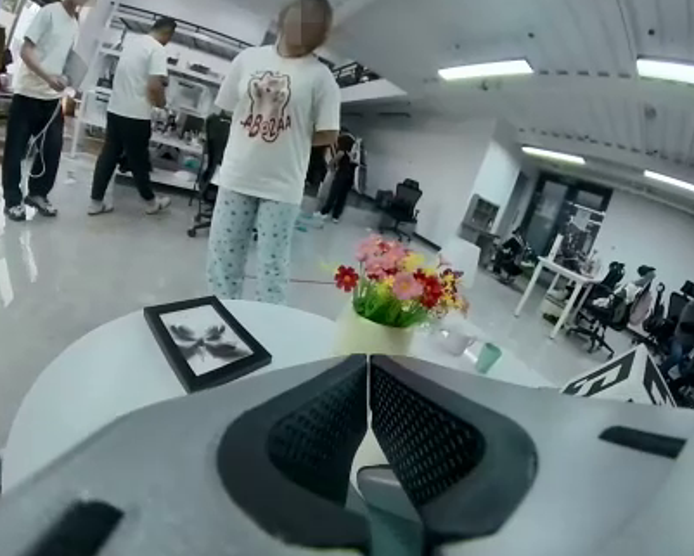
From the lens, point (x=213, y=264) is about 1.12 m away.
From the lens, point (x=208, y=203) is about 2.01 m away.
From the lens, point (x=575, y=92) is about 1.98 m away.
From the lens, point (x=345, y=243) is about 3.35 m away.
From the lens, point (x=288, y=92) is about 0.80 m away.
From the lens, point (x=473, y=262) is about 1.05 m away.
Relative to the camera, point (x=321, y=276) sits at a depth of 2.25 m.
